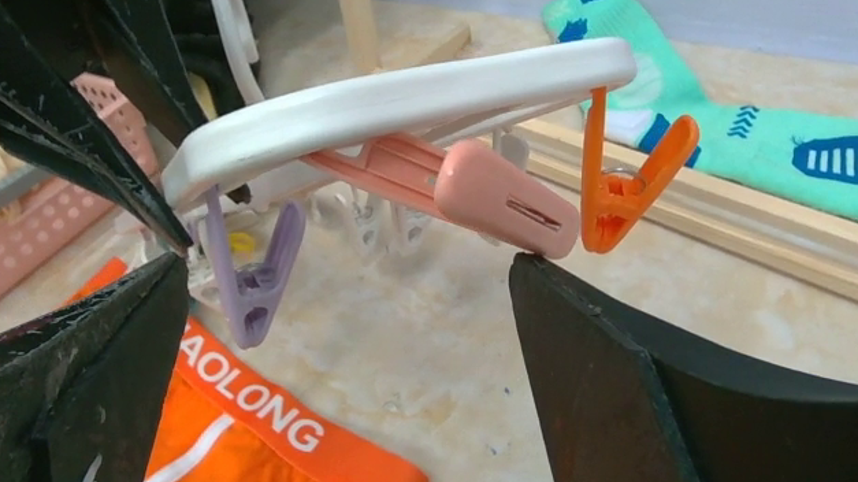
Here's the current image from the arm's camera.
**Question:** Suppose someone pokes the underwear near (249, 452) so it slides left in the picture; does it go away from the centre or toward the centre of the frame?
**Answer:** away from the centre

**Question:** To crop away whatever lies beyond the underwear near (249, 452), on the side opposite the orange clothespin near (620, 192), which edge of the image would you trim, left or right?
**Answer:** left

**Question:** Tallying items from right to left across the image, does the orange clothespin near (620, 192) get tallied before the purple clothespin near (253, 285)?
**Answer:** yes

**Question:** Would lifting the purple clothespin near (253, 285) straight up in the picture leave it on the right side of the image?
**Answer:** no

